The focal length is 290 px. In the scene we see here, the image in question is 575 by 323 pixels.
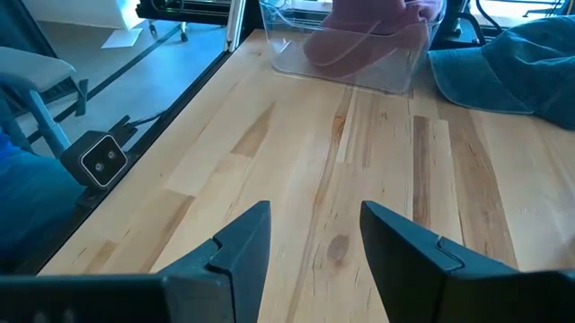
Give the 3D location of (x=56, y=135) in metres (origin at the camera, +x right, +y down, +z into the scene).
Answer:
(-0.625, -0.068, 0.764)

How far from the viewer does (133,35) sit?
263.0 cm

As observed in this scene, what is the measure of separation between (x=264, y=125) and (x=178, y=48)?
95.48 inches

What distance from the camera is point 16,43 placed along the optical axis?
1524 millimetres

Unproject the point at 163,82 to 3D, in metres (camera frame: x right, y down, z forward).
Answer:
(-0.921, -0.567, 2.067)

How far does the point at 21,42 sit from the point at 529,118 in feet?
7.150

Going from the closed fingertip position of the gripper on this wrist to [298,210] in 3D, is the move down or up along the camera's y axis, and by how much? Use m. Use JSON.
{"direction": "down", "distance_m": 0.030}

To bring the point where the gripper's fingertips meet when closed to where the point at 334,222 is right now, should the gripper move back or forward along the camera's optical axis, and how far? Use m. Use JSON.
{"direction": "forward", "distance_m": 0.170}

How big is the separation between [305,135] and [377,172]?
0.329 ft

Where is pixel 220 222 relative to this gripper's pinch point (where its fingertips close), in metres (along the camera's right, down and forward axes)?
(-0.080, 0.041, 0.172)

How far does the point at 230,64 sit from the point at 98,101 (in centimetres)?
186.7

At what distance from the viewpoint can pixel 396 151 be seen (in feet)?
1.132

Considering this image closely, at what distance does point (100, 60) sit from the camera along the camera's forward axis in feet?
7.640

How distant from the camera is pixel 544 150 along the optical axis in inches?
13.43

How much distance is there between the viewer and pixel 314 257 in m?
0.255

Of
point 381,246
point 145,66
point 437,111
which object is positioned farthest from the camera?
point 145,66

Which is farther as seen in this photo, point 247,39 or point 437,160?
point 247,39

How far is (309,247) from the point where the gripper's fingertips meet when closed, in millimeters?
163

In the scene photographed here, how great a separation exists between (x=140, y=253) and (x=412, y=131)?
33.1cm

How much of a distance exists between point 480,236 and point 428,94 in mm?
228

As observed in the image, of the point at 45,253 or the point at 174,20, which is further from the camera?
the point at 174,20

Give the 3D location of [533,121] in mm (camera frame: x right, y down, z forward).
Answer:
(313, -52, 376)

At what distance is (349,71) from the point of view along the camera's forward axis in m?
0.432

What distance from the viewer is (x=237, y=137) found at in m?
0.366

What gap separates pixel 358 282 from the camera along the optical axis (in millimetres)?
239

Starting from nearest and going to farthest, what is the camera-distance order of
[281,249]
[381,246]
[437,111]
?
[381,246] < [281,249] < [437,111]

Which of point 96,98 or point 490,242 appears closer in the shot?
point 490,242
